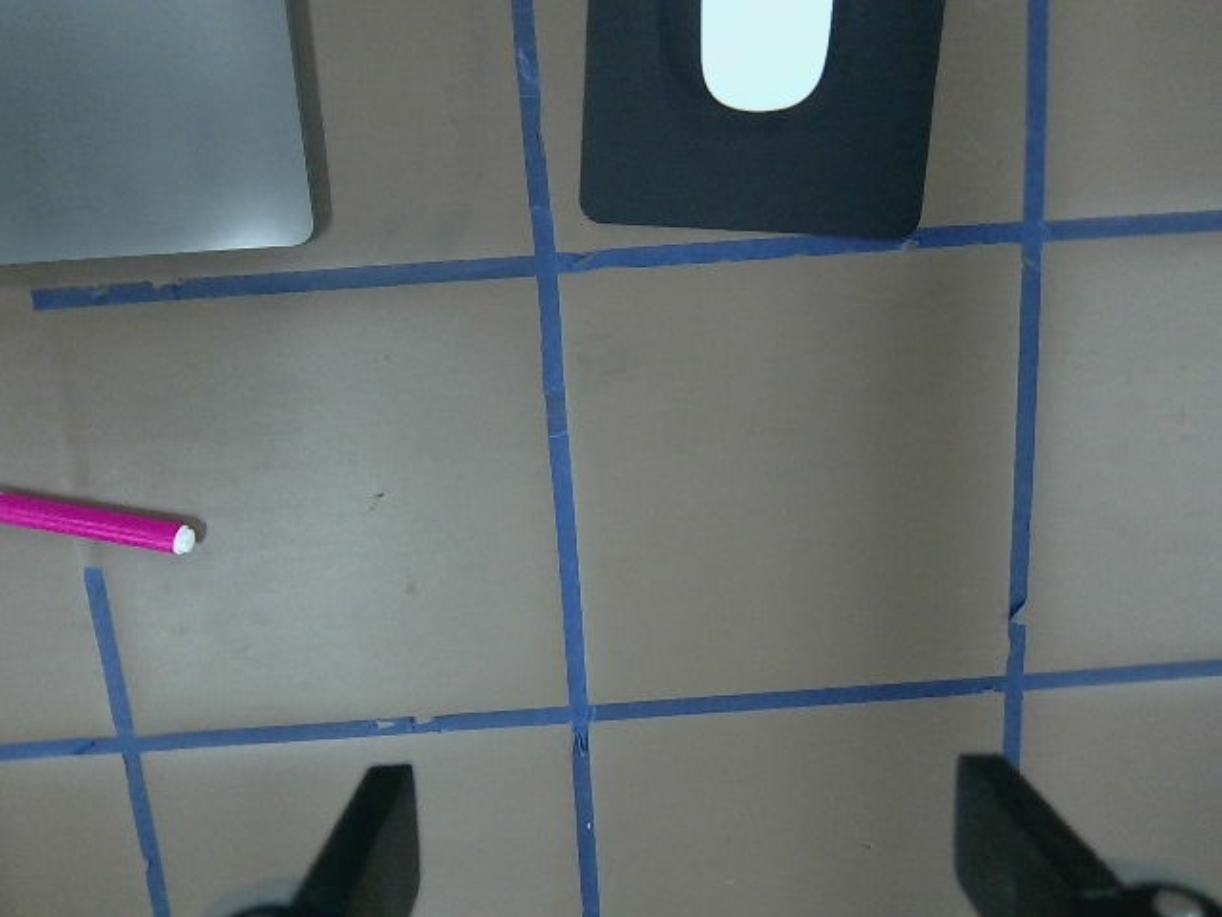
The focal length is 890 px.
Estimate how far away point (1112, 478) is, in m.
0.462
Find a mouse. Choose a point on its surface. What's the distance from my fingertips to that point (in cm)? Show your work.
Where the fingertips would meet: at (680, 778), depth ≈ 16.0 cm
Mouse: at (764, 50), depth ≈ 40.0 cm
Forward = object depth - fingertip depth = 40.0 - 16.0 = 24.0 cm
Right of the fingertips ≈ 5.6 cm
Down from the fingertips ≈ -24.2 cm
Total distance = √(forward² + right² + down²) = √(24.0² + 5.6² + (-24.2)²) = 34.5 cm
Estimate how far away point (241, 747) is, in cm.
48.6
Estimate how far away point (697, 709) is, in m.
0.486
